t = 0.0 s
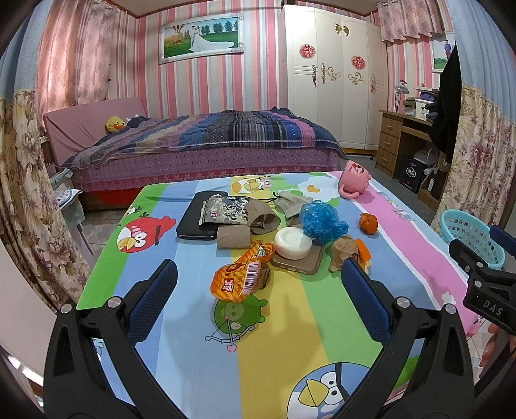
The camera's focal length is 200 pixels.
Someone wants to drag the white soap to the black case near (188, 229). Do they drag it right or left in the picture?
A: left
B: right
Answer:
A
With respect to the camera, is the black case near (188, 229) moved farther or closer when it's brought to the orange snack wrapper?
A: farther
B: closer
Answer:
B
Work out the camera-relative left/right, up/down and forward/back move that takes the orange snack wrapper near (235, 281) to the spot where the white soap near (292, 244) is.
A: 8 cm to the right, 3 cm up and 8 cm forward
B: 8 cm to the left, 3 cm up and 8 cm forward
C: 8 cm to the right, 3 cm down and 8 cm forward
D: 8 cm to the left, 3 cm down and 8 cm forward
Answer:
A
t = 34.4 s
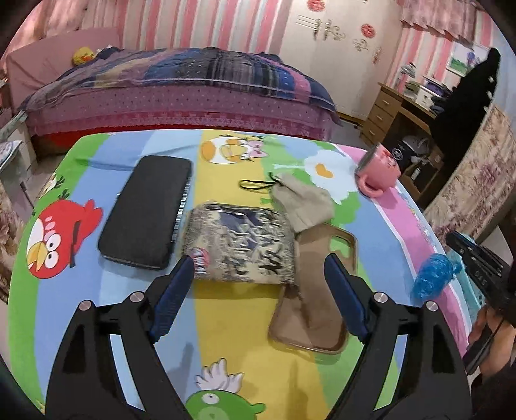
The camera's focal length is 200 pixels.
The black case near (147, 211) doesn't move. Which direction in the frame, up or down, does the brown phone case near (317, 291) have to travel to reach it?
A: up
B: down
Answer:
A
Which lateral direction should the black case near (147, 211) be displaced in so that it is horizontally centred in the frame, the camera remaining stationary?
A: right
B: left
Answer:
A
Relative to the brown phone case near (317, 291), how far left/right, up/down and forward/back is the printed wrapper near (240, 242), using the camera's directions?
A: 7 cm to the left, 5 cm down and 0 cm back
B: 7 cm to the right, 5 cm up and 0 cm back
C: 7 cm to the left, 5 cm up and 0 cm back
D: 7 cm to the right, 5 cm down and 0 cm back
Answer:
C
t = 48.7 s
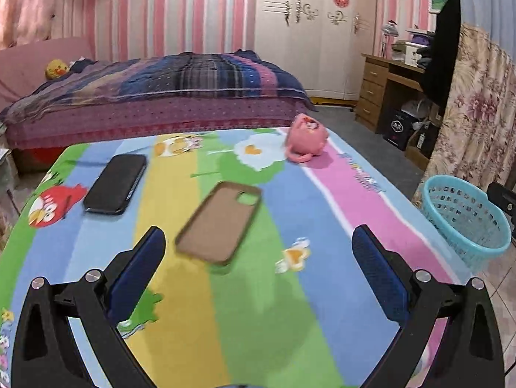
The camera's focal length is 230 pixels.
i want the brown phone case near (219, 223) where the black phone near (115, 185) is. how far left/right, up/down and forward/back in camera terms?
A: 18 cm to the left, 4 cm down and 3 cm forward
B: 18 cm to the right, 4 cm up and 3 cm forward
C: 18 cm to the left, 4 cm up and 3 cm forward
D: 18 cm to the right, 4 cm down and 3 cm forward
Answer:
C
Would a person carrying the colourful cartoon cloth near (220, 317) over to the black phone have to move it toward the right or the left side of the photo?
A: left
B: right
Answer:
A
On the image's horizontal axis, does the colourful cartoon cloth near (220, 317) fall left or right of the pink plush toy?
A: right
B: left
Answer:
B
